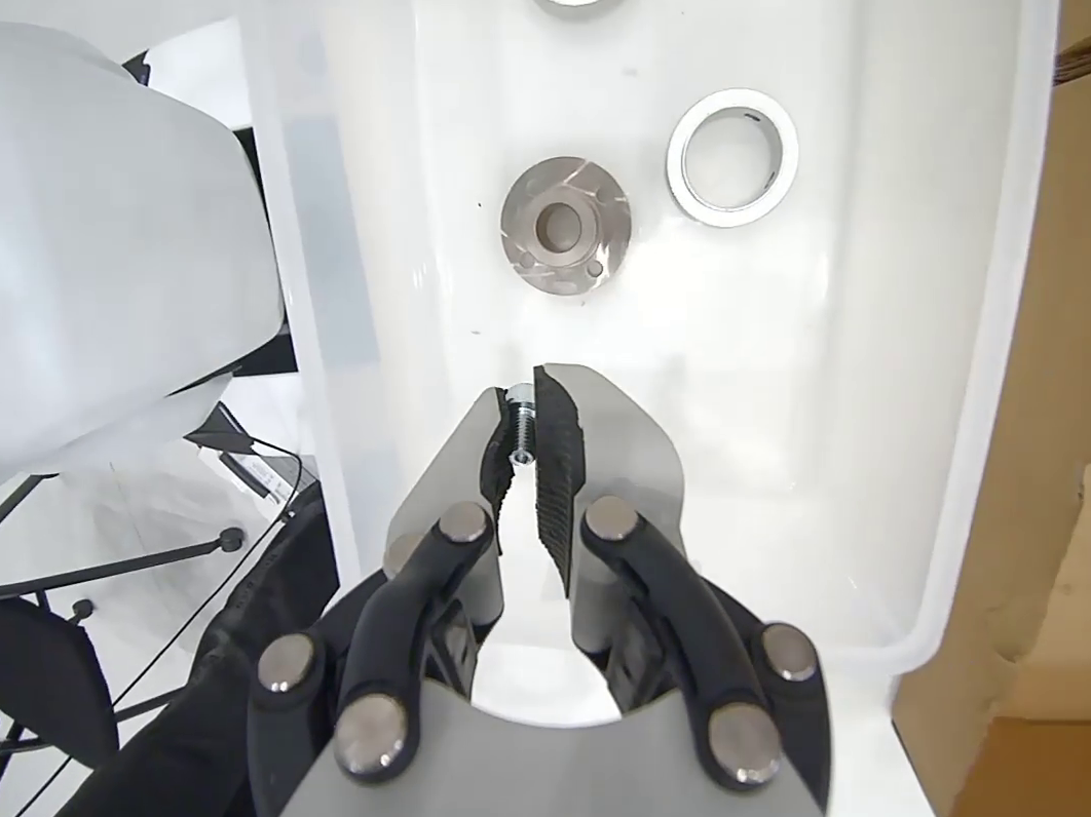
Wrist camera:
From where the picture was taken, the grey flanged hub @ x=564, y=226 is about 0.194 meters away.
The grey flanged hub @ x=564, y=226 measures 0.053 meters across.
